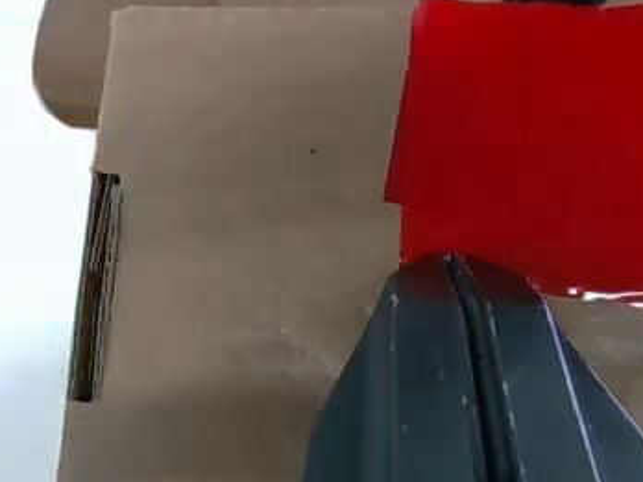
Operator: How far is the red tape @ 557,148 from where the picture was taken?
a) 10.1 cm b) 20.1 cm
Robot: a) 10.1 cm
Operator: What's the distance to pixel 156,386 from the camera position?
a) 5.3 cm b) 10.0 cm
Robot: b) 10.0 cm
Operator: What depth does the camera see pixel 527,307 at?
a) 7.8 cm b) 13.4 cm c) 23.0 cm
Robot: a) 7.8 cm
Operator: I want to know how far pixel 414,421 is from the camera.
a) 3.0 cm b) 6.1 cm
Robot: b) 6.1 cm
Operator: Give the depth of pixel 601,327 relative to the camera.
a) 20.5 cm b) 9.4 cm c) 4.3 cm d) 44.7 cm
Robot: b) 9.4 cm
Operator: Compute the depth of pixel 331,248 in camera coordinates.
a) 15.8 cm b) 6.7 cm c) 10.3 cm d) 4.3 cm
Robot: c) 10.3 cm
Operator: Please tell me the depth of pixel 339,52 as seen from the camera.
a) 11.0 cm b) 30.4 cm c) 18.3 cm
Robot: a) 11.0 cm
